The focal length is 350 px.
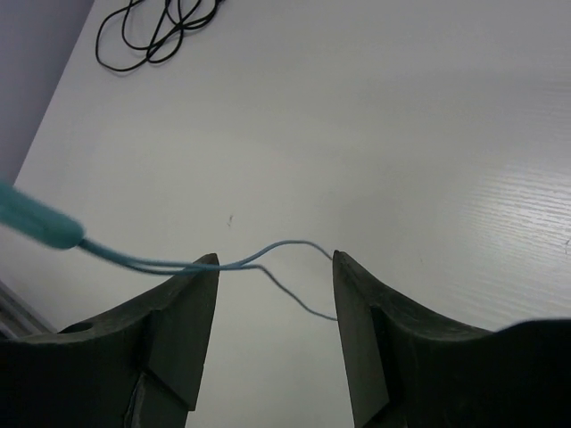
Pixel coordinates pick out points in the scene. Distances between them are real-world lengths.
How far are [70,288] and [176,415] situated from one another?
1.262 ft

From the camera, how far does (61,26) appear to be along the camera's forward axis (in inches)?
23.42

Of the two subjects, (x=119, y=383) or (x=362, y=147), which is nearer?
(x=119, y=383)

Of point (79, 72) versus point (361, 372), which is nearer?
point (361, 372)

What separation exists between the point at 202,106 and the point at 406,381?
0.368 m

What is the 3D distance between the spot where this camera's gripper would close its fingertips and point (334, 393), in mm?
142

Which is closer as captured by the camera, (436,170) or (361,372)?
(361,372)

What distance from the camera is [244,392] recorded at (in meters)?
0.272

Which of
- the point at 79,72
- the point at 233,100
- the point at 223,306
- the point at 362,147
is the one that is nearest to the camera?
the point at 362,147

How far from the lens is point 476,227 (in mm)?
226

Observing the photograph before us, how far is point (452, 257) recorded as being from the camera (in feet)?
0.747

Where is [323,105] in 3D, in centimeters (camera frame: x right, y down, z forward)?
(3.2, -9.7, 30.7)

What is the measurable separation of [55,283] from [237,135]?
0.294m

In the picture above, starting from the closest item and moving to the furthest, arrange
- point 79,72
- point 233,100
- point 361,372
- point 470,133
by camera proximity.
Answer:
1. point 361,372
2. point 470,133
3. point 233,100
4. point 79,72

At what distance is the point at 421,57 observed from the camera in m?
0.275

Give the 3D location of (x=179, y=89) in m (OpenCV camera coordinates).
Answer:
(-0.124, -0.147, 0.406)

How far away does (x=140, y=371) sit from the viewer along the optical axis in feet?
0.242

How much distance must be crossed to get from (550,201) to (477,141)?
59mm

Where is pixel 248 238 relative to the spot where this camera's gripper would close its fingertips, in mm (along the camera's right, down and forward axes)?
(-28, 0, 158)

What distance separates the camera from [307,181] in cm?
29.4

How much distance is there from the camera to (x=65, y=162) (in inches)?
19.09

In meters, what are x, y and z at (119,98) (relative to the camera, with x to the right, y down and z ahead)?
(-0.220, -0.156, 0.460)

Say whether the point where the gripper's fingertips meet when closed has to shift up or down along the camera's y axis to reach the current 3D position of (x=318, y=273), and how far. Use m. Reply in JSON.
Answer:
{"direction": "down", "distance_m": 0.024}

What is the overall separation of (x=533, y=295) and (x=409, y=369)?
0.189m

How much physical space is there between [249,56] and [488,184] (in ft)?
0.863

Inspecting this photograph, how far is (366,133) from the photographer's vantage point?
280mm

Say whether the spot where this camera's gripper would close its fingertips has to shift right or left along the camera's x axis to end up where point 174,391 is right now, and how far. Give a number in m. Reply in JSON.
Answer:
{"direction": "left", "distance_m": 0.025}
